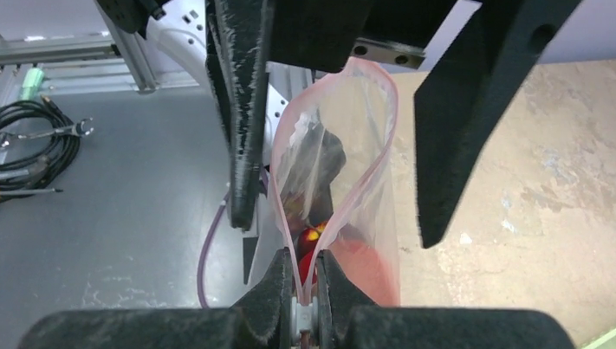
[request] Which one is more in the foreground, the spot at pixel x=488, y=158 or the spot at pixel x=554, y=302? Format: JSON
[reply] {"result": "spot at pixel x=554, y=302"}
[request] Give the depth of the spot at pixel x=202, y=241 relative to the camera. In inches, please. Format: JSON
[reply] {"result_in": 20.5}
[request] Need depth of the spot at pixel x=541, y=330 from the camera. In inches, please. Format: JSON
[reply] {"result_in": 1.3}
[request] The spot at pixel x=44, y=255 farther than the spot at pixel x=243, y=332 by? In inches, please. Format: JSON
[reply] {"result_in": 18.9}
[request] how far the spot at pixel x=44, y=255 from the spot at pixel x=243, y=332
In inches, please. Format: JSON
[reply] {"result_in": 23.9}
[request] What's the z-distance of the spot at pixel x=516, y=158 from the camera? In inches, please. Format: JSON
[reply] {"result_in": 23.5}
